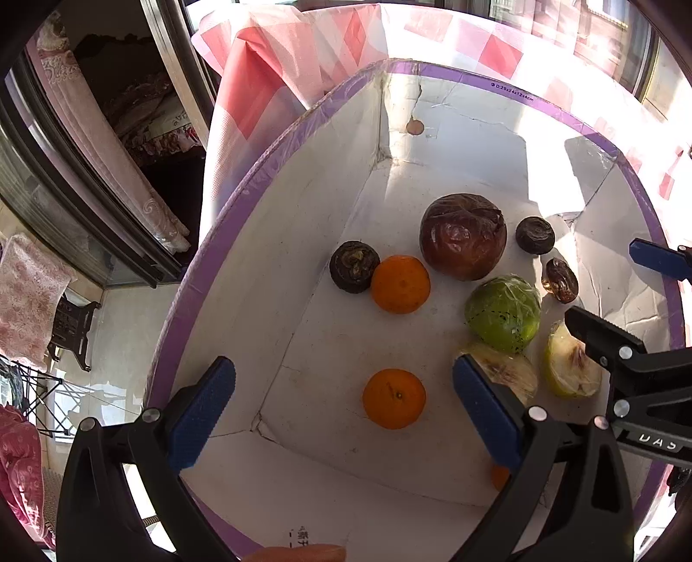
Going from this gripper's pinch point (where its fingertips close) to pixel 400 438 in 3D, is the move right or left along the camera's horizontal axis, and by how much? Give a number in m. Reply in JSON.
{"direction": "right", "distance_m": 0.038}

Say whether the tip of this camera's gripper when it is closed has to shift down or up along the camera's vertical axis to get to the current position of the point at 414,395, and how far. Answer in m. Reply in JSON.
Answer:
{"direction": "down", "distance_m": 0.030}

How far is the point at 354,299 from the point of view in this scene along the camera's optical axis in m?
0.205

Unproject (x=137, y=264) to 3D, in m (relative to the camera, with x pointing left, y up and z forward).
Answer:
(0.925, 0.091, 0.926)

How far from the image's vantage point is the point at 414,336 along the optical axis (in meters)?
0.189

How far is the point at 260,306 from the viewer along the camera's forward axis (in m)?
0.146

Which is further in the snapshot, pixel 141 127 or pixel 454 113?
pixel 141 127

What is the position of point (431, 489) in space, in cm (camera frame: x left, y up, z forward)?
(-6.1, -14.2, 13.8)

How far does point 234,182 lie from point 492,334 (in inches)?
7.13

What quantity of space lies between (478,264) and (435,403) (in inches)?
3.94

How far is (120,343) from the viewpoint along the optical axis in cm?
98.5

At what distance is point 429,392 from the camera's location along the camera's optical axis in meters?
0.170

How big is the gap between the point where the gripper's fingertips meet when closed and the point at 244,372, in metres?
0.063

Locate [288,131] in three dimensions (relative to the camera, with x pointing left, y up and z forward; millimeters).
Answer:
(30, 81, 122)

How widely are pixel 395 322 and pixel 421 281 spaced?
3.9 cm

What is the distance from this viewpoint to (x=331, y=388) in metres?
0.178

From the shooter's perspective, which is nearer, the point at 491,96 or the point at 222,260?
the point at 222,260

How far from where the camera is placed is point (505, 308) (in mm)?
152

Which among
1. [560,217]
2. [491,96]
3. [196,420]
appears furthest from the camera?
[560,217]

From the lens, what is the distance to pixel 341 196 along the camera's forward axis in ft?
0.678

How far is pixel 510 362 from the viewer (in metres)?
0.150

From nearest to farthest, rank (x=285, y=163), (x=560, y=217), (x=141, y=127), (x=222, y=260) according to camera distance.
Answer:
(x=222, y=260) < (x=285, y=163) < (x=560, y=217) < (x=141, y=127)

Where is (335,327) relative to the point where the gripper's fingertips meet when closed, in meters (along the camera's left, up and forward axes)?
(0.007, 0.003, 0.066)

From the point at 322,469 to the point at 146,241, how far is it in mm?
1138

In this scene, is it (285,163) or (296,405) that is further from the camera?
(296,405)

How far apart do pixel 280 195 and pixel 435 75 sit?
17.7cm

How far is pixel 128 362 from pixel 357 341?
1.338 m
